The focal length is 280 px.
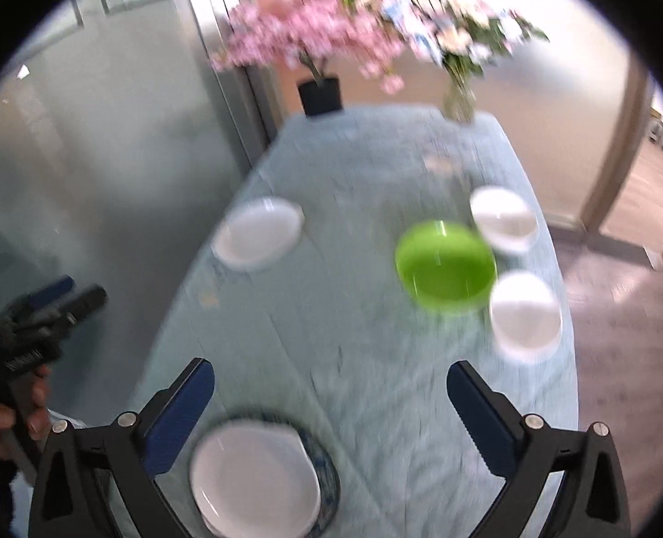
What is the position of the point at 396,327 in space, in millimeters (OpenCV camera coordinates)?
(79, 71, 324)

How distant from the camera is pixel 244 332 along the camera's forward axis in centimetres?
35.2

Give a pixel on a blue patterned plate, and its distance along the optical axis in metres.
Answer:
[324,462], 0.237 metres

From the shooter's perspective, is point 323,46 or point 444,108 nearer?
point 323,46

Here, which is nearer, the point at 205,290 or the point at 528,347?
the point at 528,347

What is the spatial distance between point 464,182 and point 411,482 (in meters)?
0.491

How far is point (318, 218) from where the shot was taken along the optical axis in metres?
0.460

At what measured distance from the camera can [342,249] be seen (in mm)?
411

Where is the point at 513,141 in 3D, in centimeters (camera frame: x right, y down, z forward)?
(65.1, -46.5, 75.7)

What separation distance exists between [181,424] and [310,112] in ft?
2.766

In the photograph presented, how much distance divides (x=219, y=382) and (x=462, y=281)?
34.0cm

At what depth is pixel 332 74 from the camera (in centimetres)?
70.8

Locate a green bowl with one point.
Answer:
(444,264)

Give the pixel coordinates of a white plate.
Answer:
[255, 485]

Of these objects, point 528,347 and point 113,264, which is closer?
point 528,347

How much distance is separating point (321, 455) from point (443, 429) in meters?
0.133

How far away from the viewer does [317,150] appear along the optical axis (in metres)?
0.599

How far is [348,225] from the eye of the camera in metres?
0.438

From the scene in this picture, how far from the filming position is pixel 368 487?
21.6 cm

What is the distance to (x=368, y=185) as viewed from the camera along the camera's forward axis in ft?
1.617
